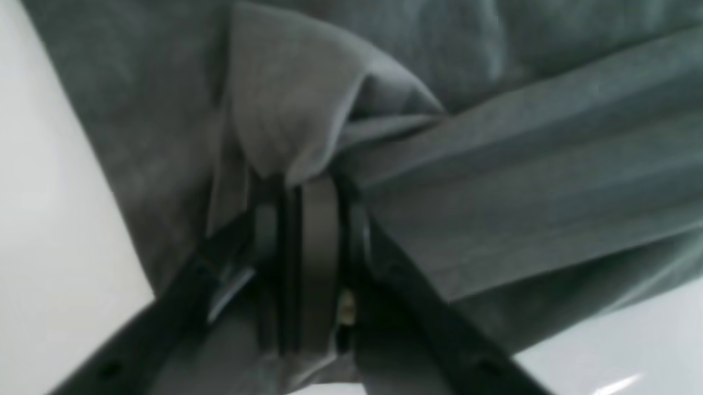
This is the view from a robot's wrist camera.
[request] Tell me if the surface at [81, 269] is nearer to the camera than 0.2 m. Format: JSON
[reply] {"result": true}
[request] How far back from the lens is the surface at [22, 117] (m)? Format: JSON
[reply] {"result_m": 0.100}
